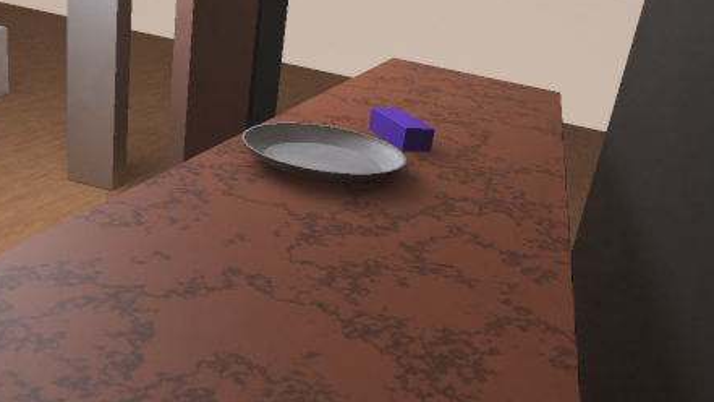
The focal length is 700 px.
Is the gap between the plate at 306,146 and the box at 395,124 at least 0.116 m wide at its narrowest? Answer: no
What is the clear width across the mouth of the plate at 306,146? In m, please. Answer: 0.225 m
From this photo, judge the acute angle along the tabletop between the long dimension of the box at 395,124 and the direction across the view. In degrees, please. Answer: 65°
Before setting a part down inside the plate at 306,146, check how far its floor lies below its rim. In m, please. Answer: 0.022 m
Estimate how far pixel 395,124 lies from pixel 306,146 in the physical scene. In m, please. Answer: 0.177 m
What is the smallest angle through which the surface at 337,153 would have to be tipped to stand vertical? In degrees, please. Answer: 88°
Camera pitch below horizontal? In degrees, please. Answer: 20°
